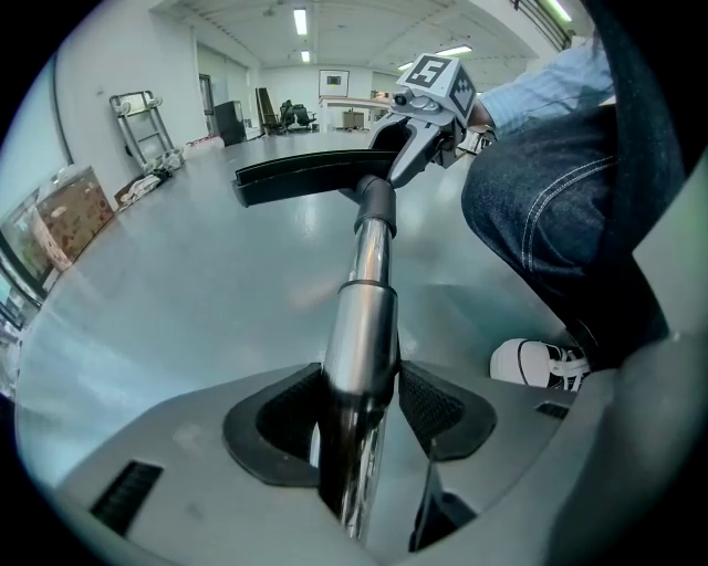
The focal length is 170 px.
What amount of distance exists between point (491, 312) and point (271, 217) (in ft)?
1.56

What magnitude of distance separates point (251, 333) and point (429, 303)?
9.64 inches

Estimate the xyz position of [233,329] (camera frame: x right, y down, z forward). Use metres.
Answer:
(-0.159, 0.061, 0.181)

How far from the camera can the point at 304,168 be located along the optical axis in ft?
0.46

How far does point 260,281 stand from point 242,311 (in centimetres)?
5.3

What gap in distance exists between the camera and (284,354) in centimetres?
17.2

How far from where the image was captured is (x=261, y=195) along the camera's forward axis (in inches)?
5.33

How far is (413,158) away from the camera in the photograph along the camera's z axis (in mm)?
166

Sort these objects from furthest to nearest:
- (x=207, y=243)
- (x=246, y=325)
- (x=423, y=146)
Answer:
(x=207, y=243)
(x=246, y=325)
(x=423, y=146)

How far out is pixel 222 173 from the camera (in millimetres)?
626

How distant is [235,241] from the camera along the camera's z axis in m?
0.28

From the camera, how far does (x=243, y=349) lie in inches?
6.63

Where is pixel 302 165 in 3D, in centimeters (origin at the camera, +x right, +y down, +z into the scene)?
(-5.4, -11.4, 14.0)

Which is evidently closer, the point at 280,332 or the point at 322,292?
the point at 280,332

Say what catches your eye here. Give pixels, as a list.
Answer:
- shiny metal vacuum wand (366, 297)

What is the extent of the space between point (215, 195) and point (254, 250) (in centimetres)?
43.3

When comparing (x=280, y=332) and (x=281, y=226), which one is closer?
(x=280, y=332)

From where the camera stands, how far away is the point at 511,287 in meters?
0.27
